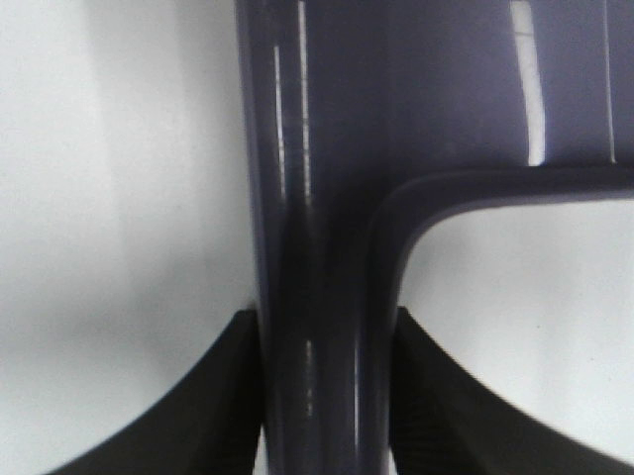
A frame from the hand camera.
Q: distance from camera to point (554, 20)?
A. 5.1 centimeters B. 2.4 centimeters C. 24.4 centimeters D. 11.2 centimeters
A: D
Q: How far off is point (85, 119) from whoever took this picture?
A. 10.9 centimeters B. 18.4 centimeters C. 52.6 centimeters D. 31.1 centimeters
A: A
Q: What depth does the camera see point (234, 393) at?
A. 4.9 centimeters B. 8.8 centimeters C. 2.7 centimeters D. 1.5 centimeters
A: B
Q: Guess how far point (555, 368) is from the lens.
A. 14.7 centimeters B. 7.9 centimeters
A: A
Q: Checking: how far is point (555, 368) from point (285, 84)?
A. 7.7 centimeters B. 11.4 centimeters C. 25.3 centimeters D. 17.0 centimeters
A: B
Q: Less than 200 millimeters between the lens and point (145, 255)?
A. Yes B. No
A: A
